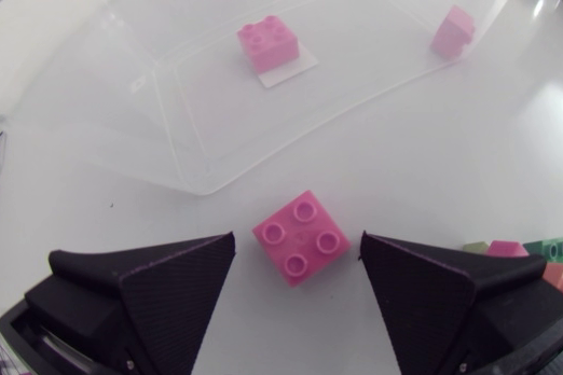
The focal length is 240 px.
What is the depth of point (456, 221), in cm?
11.0
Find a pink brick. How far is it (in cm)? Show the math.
Position in the image: (301, 234)
Edges: (271, 260), (330, 218)
Size in pixels = sqrt((330 - 271)**2 + (260 - 218)**2) = 72 px
Real size ~ 3.0 cm
Distance from the camera = focal length * real size / size in pixels = 240 * 3.0 / 72 = 10.0 cm
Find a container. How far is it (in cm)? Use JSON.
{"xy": [178, 108], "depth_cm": 15.3}
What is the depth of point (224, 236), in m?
0.10
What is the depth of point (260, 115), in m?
0.14
